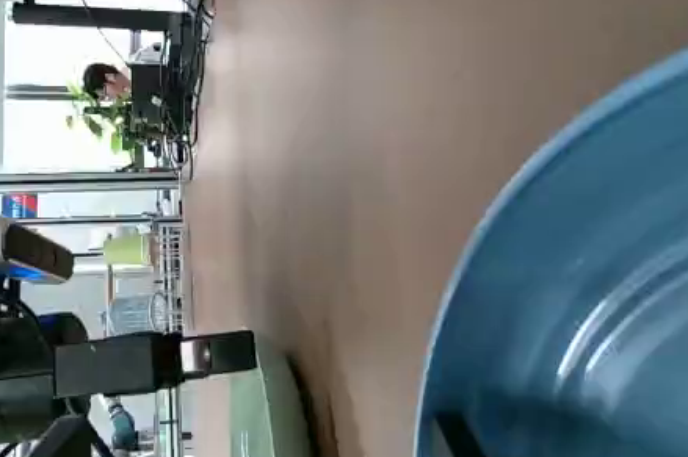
Tell me whether the blue IKEA plate at (643,298) is left or right of the end effector.
Answer: right
